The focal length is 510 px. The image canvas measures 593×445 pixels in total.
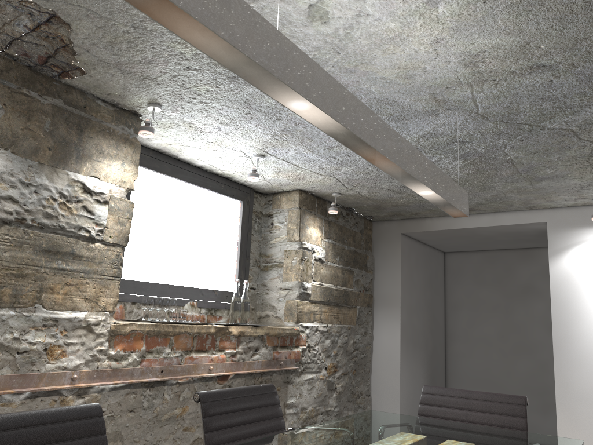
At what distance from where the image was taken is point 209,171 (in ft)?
12.2

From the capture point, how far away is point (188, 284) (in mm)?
3500

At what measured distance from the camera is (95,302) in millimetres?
2446

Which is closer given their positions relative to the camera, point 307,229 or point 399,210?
point 307,229

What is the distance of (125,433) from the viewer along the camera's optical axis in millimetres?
2534

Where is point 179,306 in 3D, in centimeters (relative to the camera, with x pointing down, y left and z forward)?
(55, 77, 339)

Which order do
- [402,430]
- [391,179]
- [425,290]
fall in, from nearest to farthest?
[402,430] < [391,179] < [425,290]

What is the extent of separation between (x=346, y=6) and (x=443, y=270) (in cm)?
478

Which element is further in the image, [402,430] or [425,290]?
[425,290]

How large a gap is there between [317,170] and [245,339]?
1.24 m

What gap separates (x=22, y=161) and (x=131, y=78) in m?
0.59

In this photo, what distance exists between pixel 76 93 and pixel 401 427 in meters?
2.09

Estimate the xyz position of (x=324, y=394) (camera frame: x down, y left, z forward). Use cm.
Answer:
(137, -22, 411)

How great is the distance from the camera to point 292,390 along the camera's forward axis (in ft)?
12.3

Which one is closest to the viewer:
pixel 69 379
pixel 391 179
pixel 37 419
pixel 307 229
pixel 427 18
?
pixel 37 419

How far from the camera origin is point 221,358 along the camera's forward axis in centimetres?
313

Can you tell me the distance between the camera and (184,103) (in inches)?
101

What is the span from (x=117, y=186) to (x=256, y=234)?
1.68m

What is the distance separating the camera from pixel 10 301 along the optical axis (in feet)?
6.92

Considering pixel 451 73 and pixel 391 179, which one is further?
pixel 391 179

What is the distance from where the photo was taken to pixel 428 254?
5639 mm

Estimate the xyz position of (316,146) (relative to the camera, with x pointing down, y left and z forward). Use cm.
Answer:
(-46, -12, 308)

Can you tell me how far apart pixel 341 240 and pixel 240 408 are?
8.78 ft
